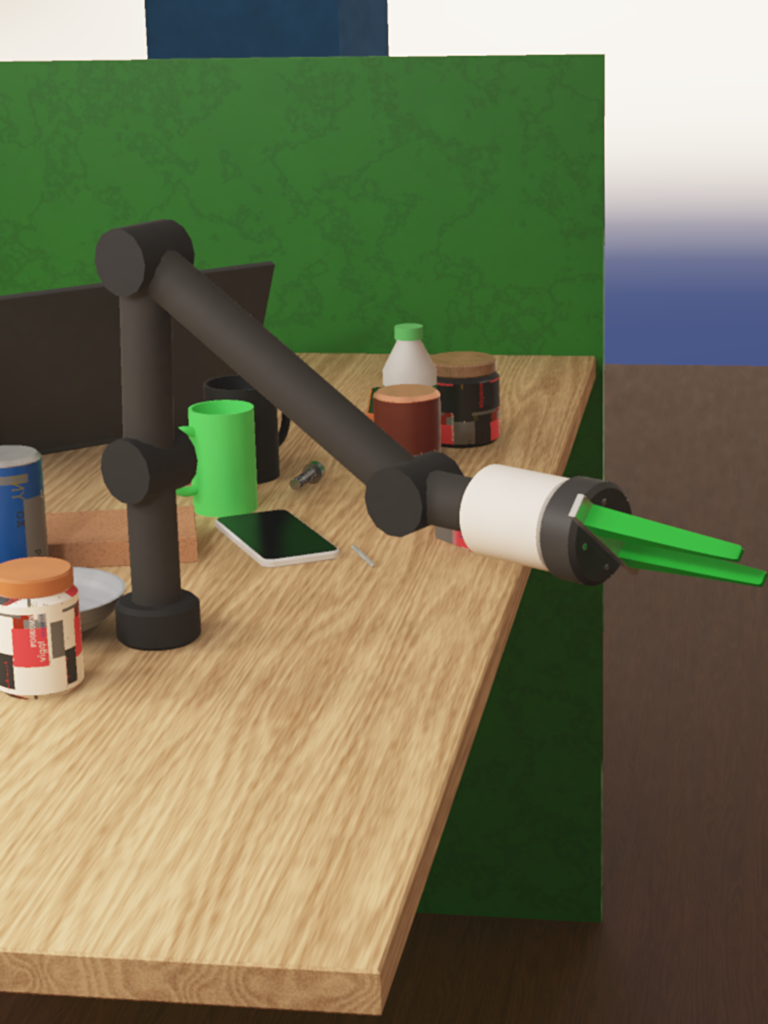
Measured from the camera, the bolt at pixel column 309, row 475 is 2.2 m away.
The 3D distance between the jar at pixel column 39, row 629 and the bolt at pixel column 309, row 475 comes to 0.6 m.
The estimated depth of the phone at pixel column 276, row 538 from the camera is 2.0 m.
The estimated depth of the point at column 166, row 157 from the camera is 2.9 m.
